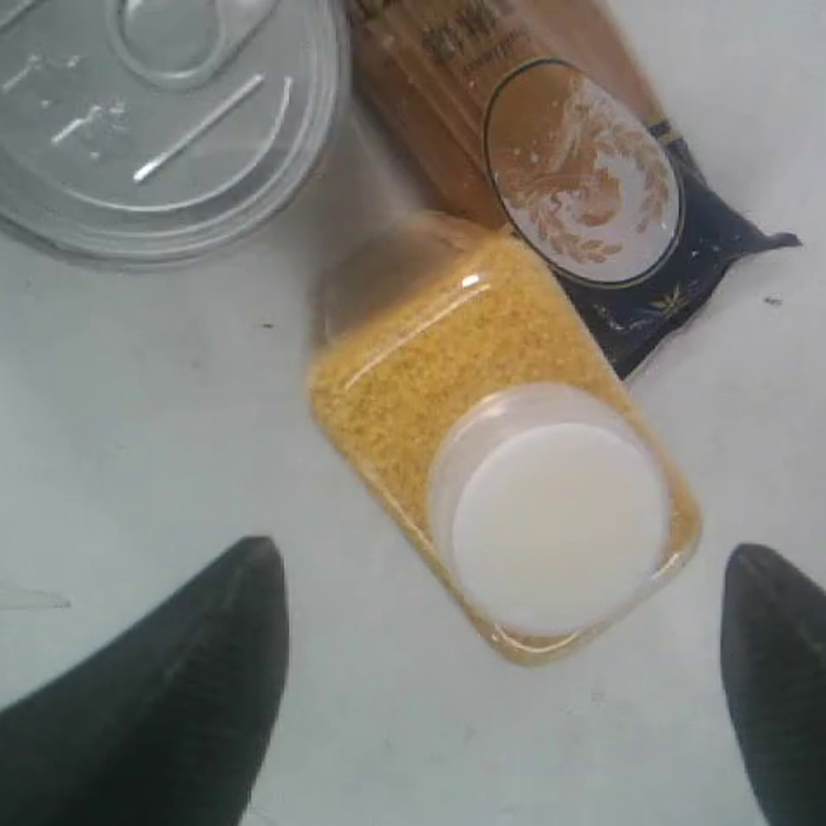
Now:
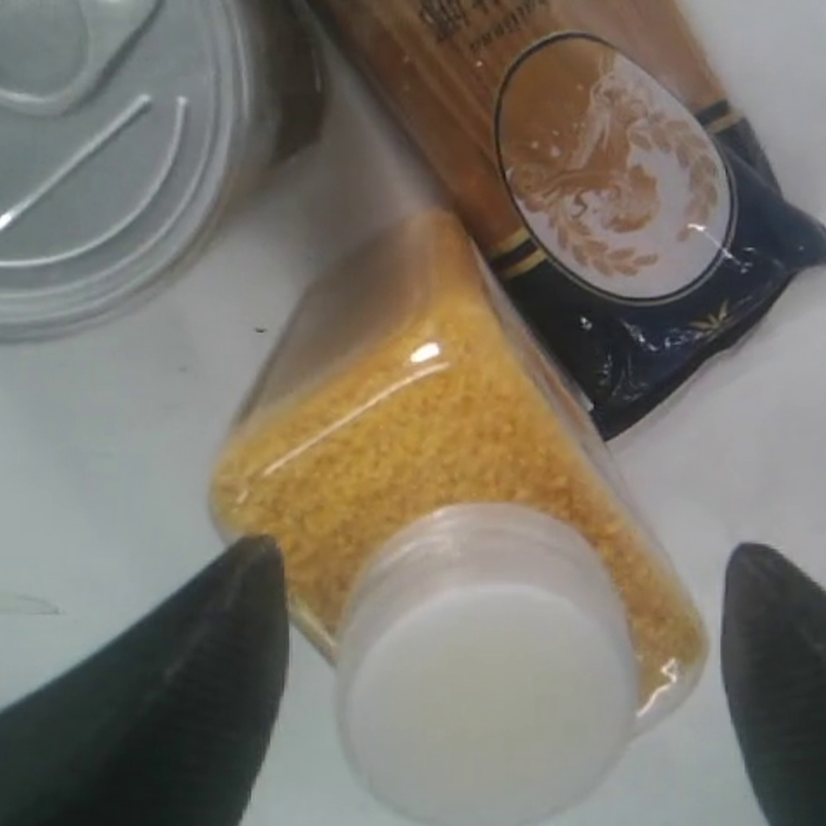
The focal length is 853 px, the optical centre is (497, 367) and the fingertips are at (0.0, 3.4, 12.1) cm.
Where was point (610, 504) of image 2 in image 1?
[625, 400]
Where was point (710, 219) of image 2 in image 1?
[664, 213]
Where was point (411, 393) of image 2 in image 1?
[470, 309]
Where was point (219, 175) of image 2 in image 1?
[319, 141]
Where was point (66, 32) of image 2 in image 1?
[200, 22]
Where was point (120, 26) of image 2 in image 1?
[246, 19]
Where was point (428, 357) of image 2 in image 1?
[480, 281]
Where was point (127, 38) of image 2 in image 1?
[248, 30]
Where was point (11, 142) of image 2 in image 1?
[149, 111]
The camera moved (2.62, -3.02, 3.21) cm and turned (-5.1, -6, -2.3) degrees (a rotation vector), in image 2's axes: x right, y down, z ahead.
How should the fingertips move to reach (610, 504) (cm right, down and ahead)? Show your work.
Match in image 1: (625, 400)
Lens distortion: small
With the camera's turn undone = (625, 400) rotated by (5.1, 6, 2.3) degrees = (718, 331)
Shift in y = 331 - 504 = -173 px
Pixels from centre = 331 - 367 = -36 px
Depth = (focal length * move down - pixels from centre * move ahead) / shift = (853 * (-3.02) - (-36) * 3.21) / (-173) = (-2576.06 - (-115.56)) / (-173) = -2460.5 / (-173) = 14.2 cm
Right of the camera = (x - centre x) * depth / focal length = (610 - 497) * 14.2 / 853 = 1.9 cm
Down from the camera = (y - centre y) * depth / focal length = (504 - 367) * 14.2 / 853 = 2.3 cm
Offset = (right, down, depth) - fingertips = (1.9, 2.3, 14.2) - (0.0, 3.4, 12.1) = (1.9, -1.1, 2.1) cm
Between the fingers? no
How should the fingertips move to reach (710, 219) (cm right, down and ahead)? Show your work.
Match in image 1: (664, 213)
Lens distortion: small
With the camera's turn undone = (664, 213) rotated by (5.1, 6, 2.3) degrees = (772, 137)
Shift in y = 137 - 219 = -82 px
Pixels from centre = 137 - 367 = -230 px
Depth = (focal length * move down - pixels from centre * move ahead) / shift = (853 * (-3.02) - (-230) * 3.21) / (-82) = (-2576.06 - (-738.3)) / (-82) = -1837.76 / (-82) = 22.4 cm
Right of the camera = (x - centre x) * depth / focal length = (710 - 497) * 22.4 / 853 = 5.6 cm
Down from the camera = (y - centre y) * depth / focal length = (219 - 367) * 22.4 / 853 = -3.9 cm
Offset = (right, down, depth) - fingertips = (5.6, -3.9, 22.4) - (0.0, 3.4, 12.1) = (5.6, -7.3, 10.3) cm
Between the fingers? no
